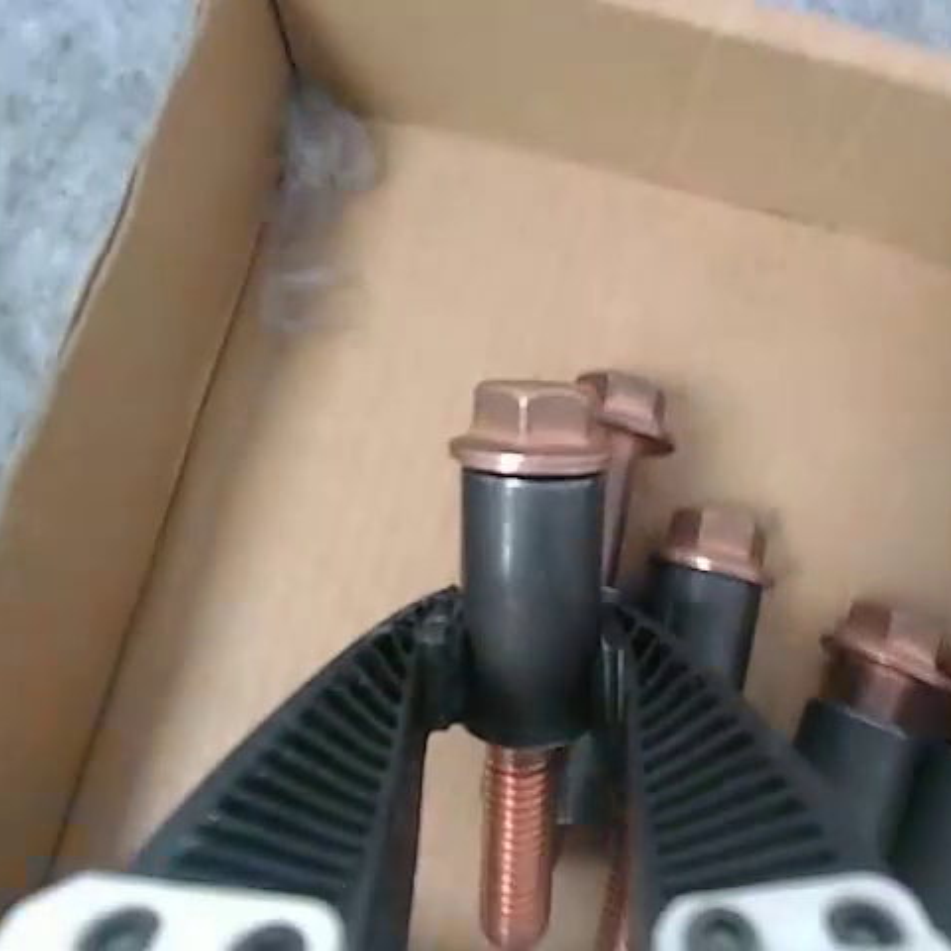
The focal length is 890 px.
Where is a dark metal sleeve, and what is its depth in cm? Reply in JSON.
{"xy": [531, 529], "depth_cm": 11.4}
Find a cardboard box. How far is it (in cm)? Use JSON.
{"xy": [902, 272], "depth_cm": 19.1}
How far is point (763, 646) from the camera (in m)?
0.173
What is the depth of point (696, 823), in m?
0.085
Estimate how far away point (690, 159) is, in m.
0.180
